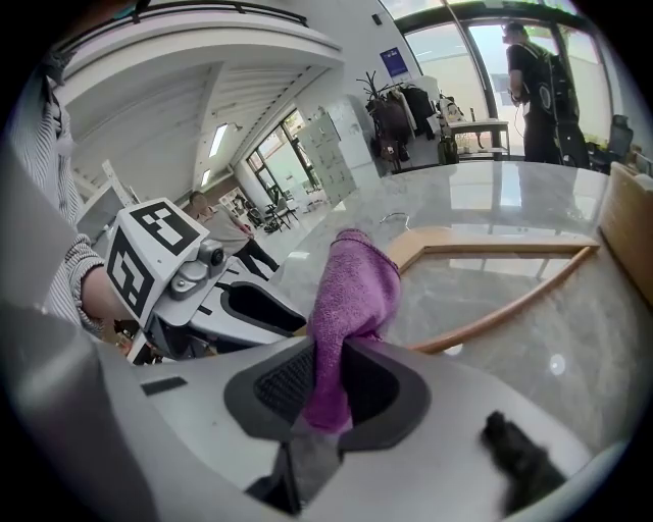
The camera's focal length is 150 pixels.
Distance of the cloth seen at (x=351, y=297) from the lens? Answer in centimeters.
10.2 cm
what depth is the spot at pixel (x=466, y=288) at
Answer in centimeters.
12.2 cm
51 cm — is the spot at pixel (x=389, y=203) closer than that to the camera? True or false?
true
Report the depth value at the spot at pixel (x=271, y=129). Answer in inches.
137.0 in
